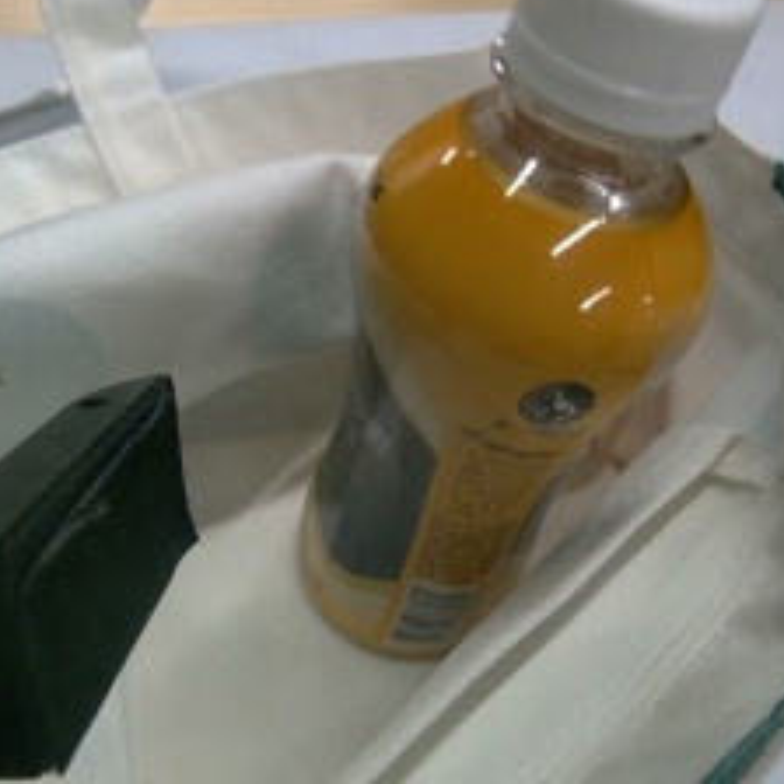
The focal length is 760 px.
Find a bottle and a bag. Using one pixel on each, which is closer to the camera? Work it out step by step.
Bottle: pixel (537, 250), depth ≈ 10.3 cm
Bag: pixel (117, 250), depth ≈ 15.0 cm
Comparison: 10.3 < 15.0
Closer: bottle
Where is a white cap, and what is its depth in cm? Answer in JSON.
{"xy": [624, 40], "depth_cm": 8.7}
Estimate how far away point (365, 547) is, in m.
0.165
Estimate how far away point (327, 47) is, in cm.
38.6
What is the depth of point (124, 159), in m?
0.218
